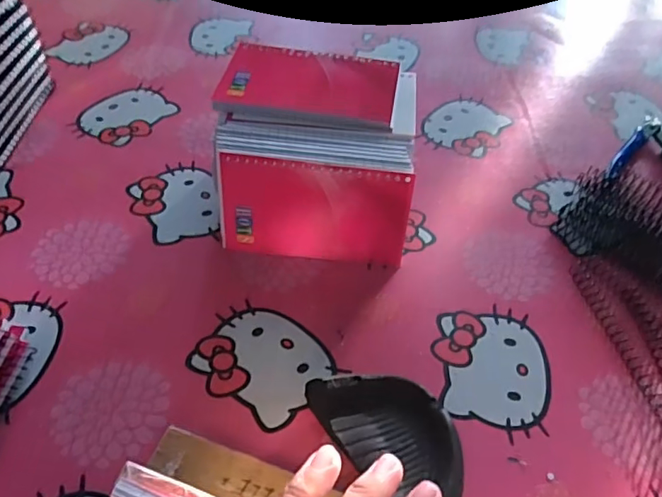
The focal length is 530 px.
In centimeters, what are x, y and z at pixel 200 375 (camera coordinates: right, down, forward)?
(-8.3, 8.0, 33.3)

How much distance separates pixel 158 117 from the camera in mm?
494

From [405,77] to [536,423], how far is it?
266 millimetres

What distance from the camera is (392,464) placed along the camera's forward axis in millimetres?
216

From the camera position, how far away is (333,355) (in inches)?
13.60

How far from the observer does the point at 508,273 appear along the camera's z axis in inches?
15.44

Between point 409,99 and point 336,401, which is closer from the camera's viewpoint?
point 336,401

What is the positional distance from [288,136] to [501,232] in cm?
18.4

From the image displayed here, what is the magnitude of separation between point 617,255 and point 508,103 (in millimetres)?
200

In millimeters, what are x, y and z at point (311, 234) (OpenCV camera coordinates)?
(-14, -10, 385)

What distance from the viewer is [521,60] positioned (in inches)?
22.69

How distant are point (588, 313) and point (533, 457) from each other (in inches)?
4.52

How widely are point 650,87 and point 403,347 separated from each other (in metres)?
0.426

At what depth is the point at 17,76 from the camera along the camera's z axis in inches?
17.69

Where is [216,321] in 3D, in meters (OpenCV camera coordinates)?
(-0.078, 0.050, 0.358)

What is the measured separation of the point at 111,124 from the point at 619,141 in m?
0.472

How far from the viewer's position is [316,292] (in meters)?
0.378

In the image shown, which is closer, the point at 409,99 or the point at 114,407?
the point at 114,407

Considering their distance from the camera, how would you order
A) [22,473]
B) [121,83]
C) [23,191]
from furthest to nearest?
[121,83] → [23,191] → [22,473]

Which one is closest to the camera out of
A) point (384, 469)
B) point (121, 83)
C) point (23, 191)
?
point (384, 469)

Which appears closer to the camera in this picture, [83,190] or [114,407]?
[114,407]

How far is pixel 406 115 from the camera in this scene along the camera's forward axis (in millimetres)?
383

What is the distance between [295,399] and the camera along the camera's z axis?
0.326 m
